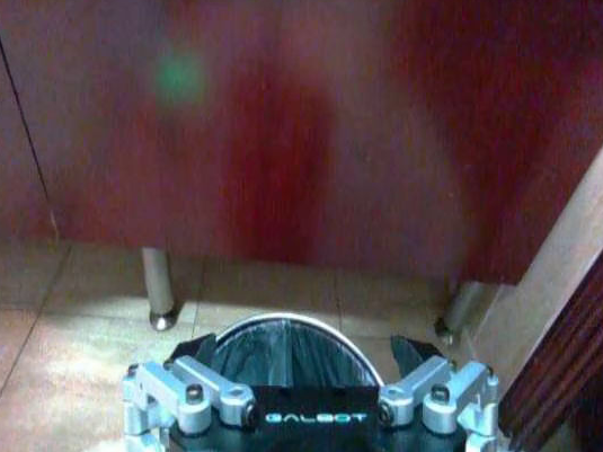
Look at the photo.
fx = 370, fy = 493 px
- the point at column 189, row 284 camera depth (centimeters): 79
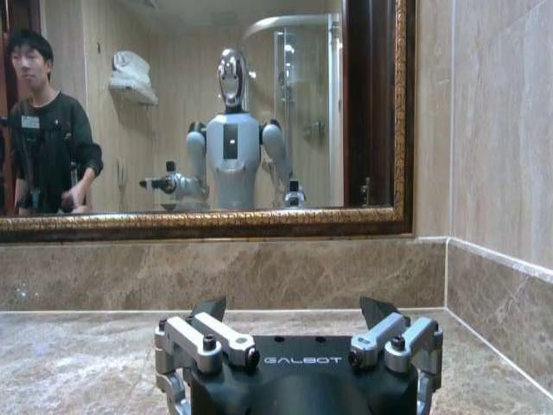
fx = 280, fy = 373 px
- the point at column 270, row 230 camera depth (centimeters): 65
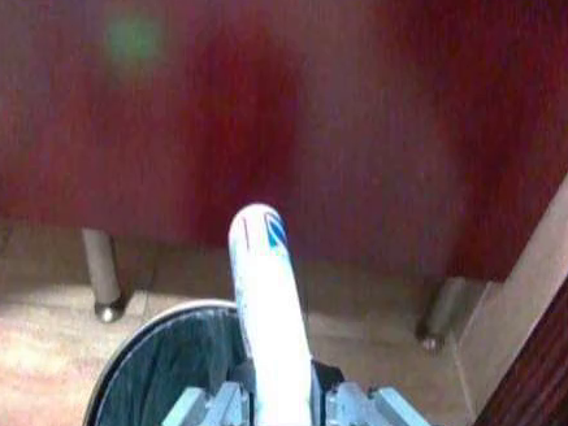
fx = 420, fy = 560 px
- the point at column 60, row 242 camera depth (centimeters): 83
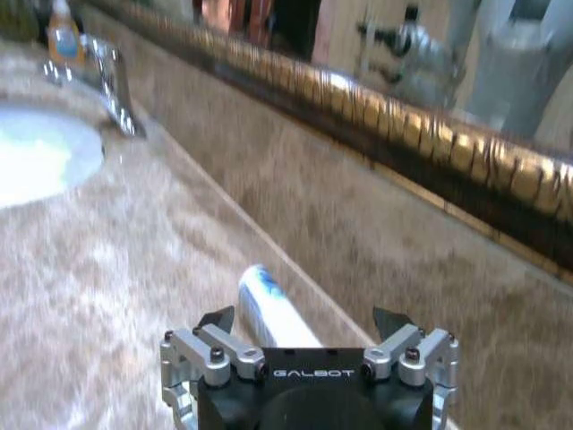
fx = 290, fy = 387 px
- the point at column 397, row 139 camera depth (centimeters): 24
